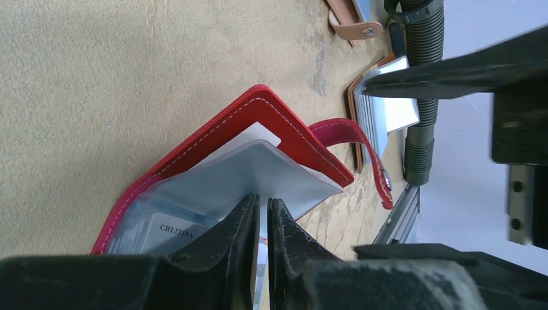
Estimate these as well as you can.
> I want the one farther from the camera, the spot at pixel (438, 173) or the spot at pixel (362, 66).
the spot at pixel (438, 173)
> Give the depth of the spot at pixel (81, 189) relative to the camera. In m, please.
about 0.109m
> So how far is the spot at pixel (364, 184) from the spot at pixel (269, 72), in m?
about 0.230m
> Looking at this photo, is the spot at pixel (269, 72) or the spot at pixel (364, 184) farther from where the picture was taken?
the spot at pixel (364, 184)
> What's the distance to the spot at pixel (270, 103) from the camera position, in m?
about 0.103m
